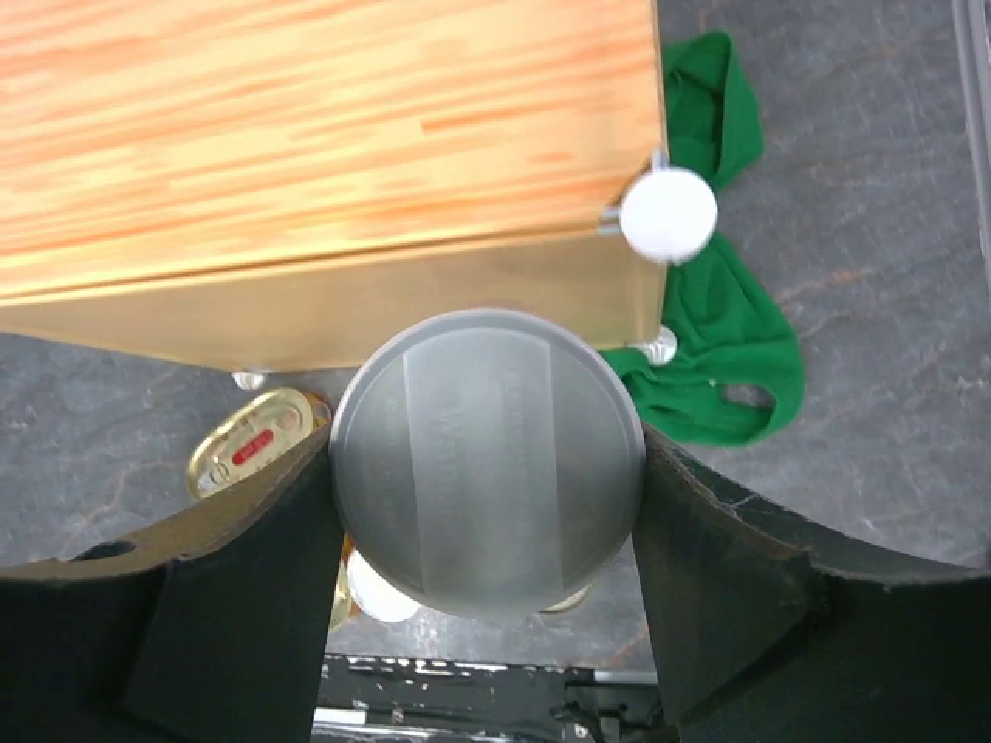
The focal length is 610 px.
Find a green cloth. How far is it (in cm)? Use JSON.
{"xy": [731, 328], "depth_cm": 50.6}
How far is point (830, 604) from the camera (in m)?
0.06
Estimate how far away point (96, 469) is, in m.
0.65
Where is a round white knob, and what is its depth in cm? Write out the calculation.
Position in the image: (669, 209)
Opposite edges: (634, 249), (703, 180)
Apparent size = √((703 − 634)² + (249 − 180)²) = 98 px
Actual size ≈ 3.6 cm
Depth = focal length × actual size ÷ apparent size = 610 × 3.6 ÷ 98 = 22.4 cm
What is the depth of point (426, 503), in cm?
12.7
